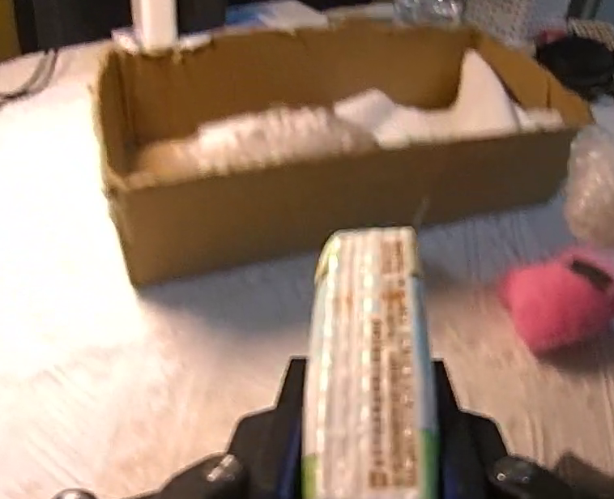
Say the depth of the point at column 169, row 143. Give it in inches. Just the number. 11.6
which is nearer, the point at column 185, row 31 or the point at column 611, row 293 point at column 611, row 293
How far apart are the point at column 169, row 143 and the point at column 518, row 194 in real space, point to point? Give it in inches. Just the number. 8.3
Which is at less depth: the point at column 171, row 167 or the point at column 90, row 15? point at column 171, row 167
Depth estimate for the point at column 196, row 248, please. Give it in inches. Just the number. 8.3
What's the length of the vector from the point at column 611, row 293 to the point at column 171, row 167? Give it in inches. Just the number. 9.5
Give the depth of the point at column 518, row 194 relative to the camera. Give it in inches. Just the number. 10.5
